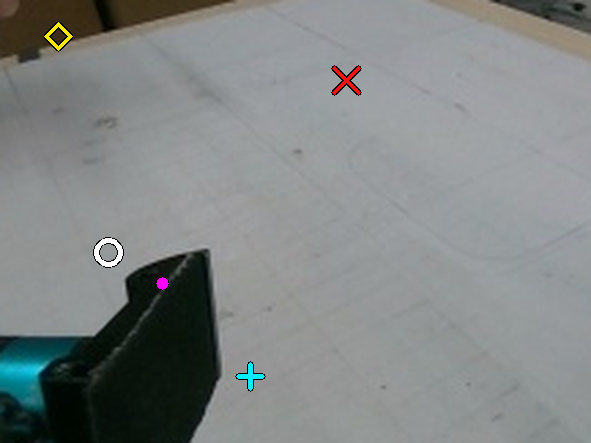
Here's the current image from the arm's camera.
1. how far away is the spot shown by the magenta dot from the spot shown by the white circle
24.9 cm
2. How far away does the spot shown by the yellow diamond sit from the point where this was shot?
189.8 cm
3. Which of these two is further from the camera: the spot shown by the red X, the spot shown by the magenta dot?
The spot shown by the red X
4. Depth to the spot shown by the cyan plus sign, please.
24.0 cm
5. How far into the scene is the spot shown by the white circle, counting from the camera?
32.5 cm
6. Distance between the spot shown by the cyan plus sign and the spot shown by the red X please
28.7 cm
